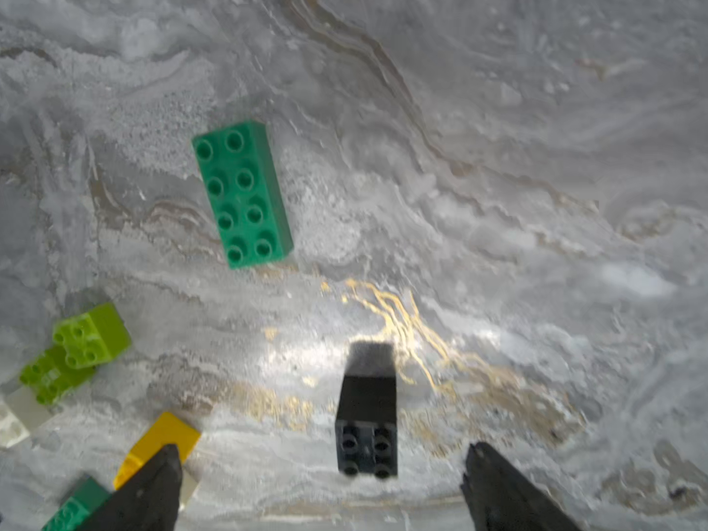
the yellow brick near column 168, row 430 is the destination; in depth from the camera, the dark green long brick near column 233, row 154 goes farther
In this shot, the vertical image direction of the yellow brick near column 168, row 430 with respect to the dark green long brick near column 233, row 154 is down.
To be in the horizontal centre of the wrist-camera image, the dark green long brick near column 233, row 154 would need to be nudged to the right.
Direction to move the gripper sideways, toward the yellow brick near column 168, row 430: left.
